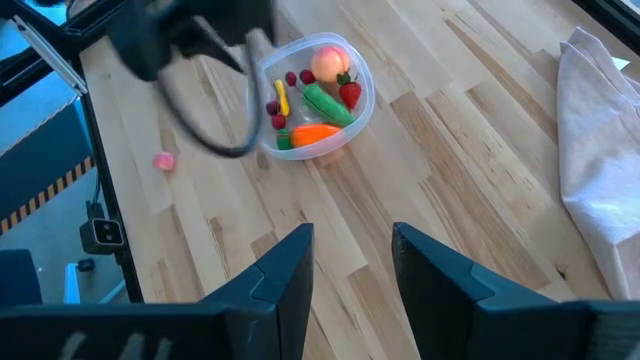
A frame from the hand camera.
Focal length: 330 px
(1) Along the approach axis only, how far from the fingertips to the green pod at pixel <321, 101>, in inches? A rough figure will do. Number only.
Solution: 14
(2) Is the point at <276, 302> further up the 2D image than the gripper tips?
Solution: no
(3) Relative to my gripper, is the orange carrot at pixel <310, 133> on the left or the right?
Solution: left
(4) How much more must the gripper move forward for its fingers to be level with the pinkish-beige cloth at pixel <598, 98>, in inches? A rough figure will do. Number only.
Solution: 12
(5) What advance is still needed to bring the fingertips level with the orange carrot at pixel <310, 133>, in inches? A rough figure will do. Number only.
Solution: 13
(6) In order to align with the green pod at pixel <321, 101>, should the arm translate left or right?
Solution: left
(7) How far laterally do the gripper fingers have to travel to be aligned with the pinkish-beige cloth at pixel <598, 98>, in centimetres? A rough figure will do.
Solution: 31 right
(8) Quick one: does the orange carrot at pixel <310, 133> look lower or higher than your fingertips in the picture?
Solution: higher
